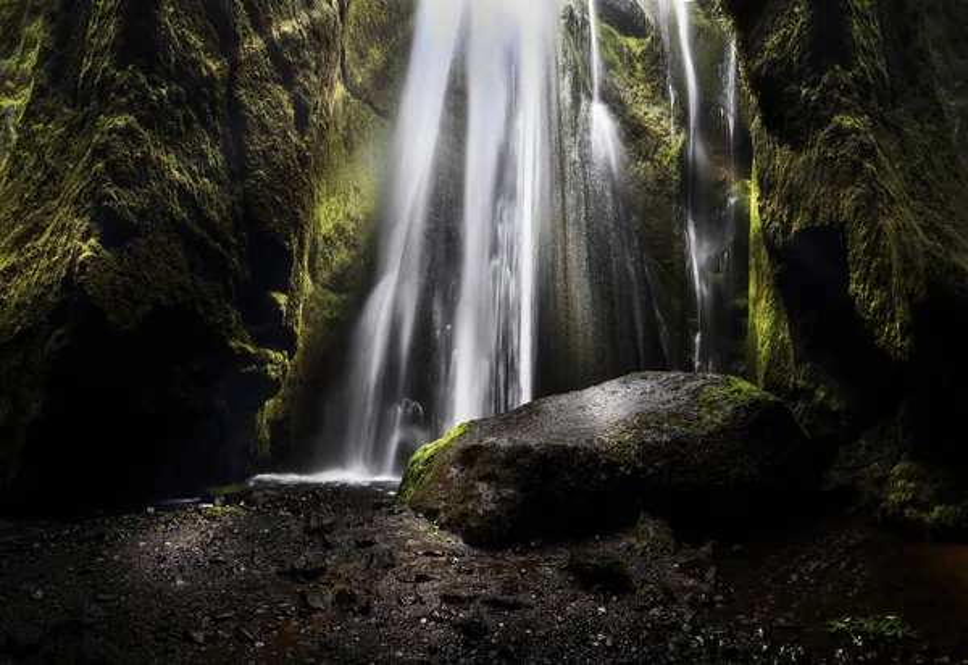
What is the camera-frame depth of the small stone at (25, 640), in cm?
398.5
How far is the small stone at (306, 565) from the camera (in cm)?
563.3
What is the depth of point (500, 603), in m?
4.926
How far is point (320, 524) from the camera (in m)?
7.324
